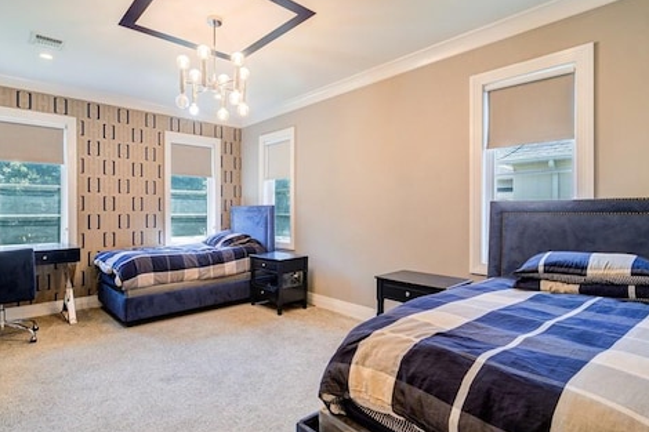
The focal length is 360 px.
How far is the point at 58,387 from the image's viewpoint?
2.27 meters

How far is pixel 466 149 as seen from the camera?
10.6ft

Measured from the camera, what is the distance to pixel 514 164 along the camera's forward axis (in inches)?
125

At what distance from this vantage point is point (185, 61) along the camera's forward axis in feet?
8.10

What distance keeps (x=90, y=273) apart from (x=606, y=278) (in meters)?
4.86

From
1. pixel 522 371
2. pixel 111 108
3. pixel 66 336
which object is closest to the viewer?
pixel 522 371

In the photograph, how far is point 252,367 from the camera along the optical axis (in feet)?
8.87

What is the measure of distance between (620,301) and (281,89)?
366 cm

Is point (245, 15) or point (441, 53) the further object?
point (441, 53)

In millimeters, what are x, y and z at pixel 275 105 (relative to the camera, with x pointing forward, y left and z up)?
(4946, 715, 1542)

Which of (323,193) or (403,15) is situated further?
(323,193)

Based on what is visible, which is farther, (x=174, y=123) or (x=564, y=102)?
(x=174, y=123)

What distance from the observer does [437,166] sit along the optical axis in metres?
3.43

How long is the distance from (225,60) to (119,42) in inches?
37.0

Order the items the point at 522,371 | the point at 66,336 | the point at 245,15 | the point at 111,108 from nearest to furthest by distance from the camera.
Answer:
the point at 522,371 < the point at 245,15 < the point at 66,336 < the point at 111,108

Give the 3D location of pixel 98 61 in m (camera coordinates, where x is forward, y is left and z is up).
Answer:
(3.30, 2.25, 1.53)

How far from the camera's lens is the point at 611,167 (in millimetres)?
2632

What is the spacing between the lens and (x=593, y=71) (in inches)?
105

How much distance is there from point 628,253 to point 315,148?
3.10 meters

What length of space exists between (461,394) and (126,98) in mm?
4864

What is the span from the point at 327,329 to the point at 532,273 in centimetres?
198

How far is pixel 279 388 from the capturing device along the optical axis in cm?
241

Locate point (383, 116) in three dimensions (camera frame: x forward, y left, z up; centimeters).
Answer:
(383, -58, 104)
